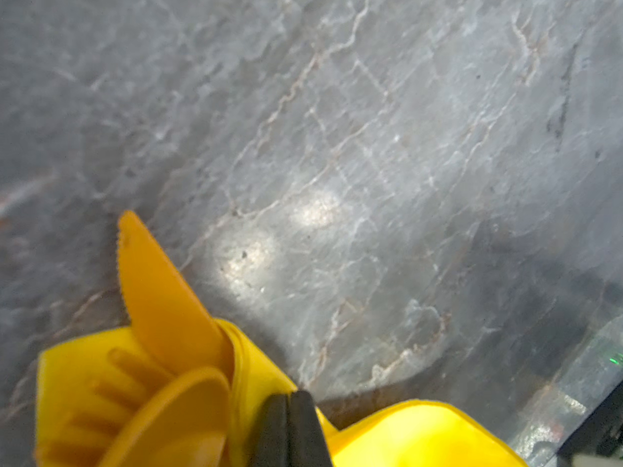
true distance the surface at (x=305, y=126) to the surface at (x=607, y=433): 349 millimeters
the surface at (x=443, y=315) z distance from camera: 135 millimeters
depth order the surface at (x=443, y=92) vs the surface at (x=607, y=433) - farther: the surface at (x=607, y=433)
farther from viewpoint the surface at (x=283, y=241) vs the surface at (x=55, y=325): the surface at (x=283, y=241)
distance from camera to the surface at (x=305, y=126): 79 millimeters
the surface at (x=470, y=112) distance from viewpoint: 106 millimeters
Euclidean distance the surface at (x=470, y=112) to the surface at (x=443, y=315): 70 millimeters
